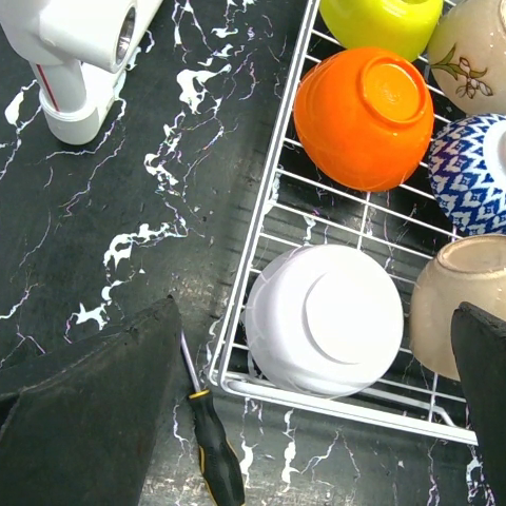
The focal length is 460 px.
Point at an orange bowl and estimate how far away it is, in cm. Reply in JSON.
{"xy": [362, 108], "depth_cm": 31.6}
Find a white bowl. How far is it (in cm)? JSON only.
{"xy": [325, 315], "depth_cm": 27.4}
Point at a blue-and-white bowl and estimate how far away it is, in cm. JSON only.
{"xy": [489, 153], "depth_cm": 35.6}
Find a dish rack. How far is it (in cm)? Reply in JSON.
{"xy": [396, 232], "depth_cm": 41.9}
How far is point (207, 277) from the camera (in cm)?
35.0
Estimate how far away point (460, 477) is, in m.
0.393
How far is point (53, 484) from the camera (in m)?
0.078
